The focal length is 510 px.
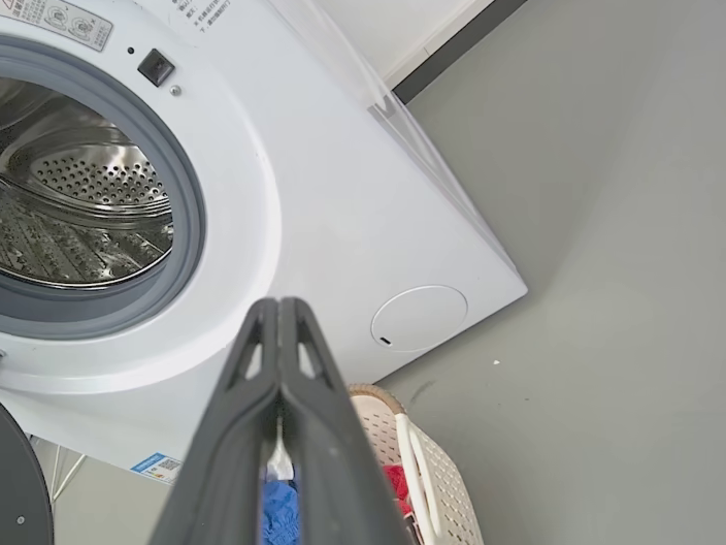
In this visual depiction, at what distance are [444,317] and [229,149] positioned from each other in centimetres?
32.4

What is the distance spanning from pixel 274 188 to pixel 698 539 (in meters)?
0.454

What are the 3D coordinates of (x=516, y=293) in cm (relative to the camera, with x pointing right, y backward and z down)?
(17.2, -62.9, 2.5)

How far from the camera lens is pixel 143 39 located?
0.368 meters

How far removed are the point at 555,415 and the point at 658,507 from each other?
0.122m

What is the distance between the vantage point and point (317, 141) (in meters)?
0.437

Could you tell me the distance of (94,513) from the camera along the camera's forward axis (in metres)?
1.003

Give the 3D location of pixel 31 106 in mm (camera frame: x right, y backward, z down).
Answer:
(-500, -704, -254)

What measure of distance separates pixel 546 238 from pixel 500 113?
0.938 ft

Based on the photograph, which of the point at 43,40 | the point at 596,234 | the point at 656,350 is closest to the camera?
the point at 43,40

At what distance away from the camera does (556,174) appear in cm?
74.5

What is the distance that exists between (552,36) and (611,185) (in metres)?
0.358

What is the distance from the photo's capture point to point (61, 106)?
715mm

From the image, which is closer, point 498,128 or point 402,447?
point 402,447

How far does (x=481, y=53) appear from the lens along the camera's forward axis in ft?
3.318

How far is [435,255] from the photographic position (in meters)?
0.556

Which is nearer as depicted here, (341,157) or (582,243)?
(341,157)

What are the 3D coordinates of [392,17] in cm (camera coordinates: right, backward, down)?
(5.0, -96.5, -46.6)

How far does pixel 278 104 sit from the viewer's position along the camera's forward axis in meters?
0.408

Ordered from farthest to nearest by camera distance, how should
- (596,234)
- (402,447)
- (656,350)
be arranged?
(596,234) > (656,350) > (402,447)

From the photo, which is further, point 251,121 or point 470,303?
point 470,303

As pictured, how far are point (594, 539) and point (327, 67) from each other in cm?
47.0

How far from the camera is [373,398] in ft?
1.704
